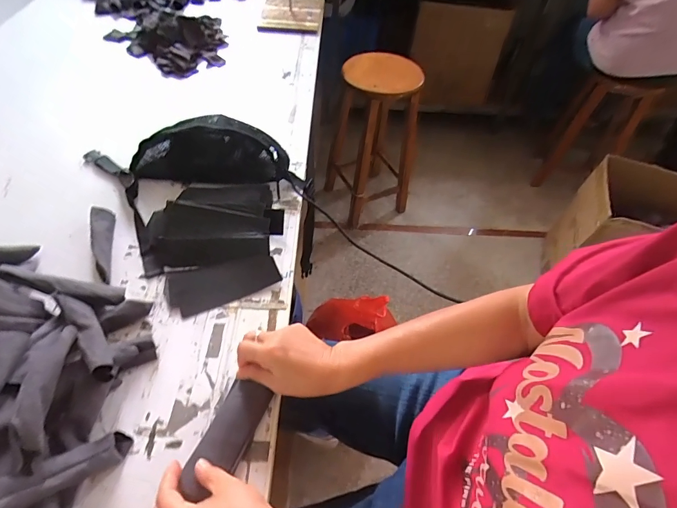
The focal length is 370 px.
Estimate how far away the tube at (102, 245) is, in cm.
57.9
